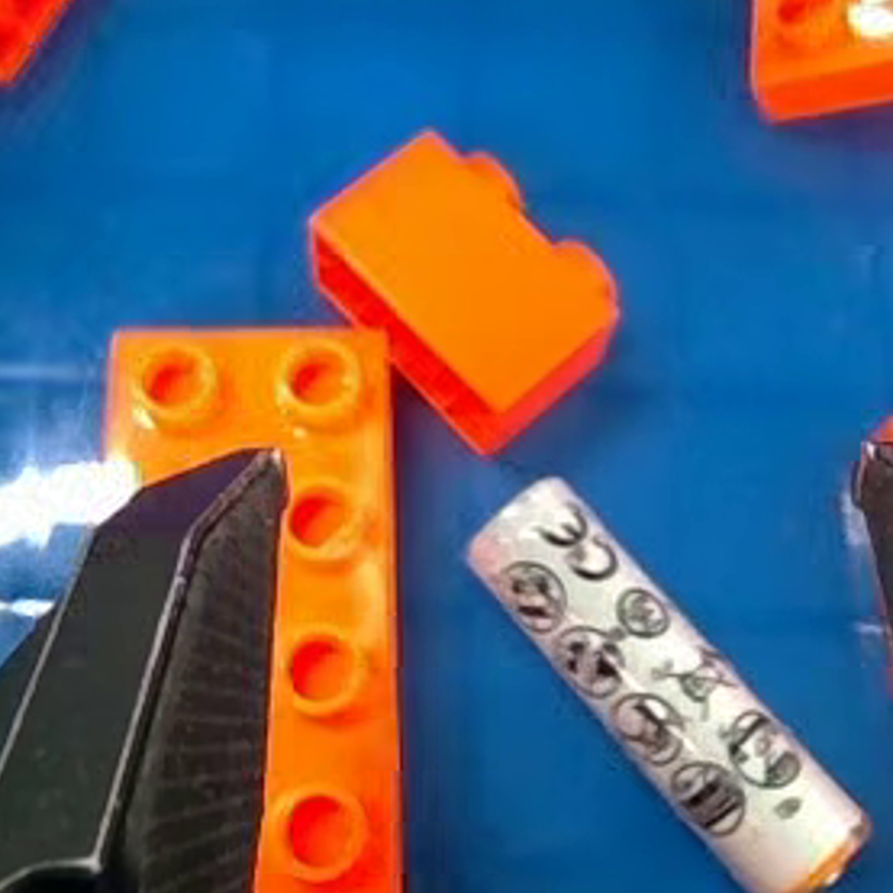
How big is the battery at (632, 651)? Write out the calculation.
True size ~ 4.9 cm
Edge pixels: (506, 504), (831, 884)
Size in pixels = sqrt((831 - 506)**2 + (884 - 504)**2) = 500 px
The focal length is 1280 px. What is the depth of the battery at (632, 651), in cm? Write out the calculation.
Distance = focal length * true size / size in pixels = 1280 * 4.9 / 500 = 12.5 cm
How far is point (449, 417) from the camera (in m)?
0.15
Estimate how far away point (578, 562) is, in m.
0.13
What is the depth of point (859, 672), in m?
0.14
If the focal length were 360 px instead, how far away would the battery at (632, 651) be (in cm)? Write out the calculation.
Distance = focal length * true size / size in pixels = 360 * 4.9 / 500 = 3.5 cm
